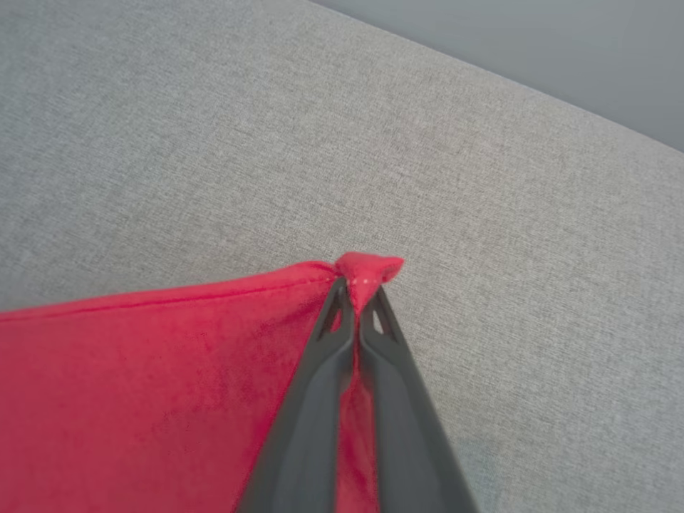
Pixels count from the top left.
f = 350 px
Between the point at <630, 179> and the point at <626, 402>, the one more in the foreground is the point at <626, 402>.
The point at <142, 206> lies at roughly 179 mm from the camera.
Taking depth into account, the point at <439, 345> and the point at <164, 83> are 211 mm apart.
